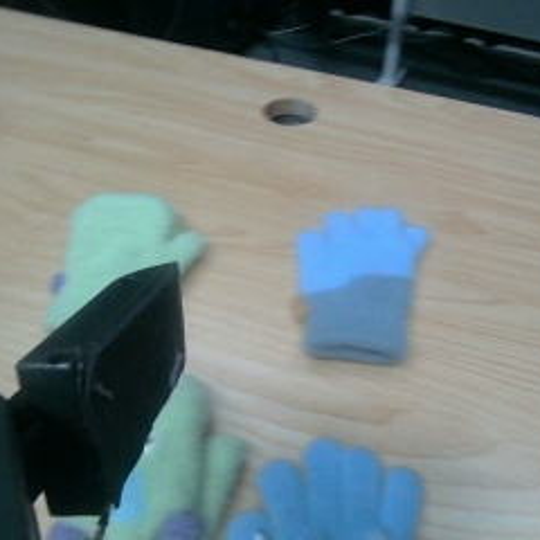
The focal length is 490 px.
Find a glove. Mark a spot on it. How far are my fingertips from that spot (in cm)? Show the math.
Where the fingertips would meet: at (364, 298), depth: about 11.2 cm
Glove: at (352, 500), depth: about 22.1 cm
Forward = object depth - fingertip depth = 22.1 - 11.2 = 10.9 cm
Right of the fingertips: about 0.3 cm
Down from the fingertips: about 9.9 cm
Distance = sqrt(forward^2 + right^2 + down^2) = sqrt(10.9^2 + 0.3^2 + 9.9^2) = 14.7 cm
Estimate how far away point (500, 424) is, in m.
0.260
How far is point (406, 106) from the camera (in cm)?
47.6
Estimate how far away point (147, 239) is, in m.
0.308
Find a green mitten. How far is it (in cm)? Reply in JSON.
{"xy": [129, 237], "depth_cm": 30.9}
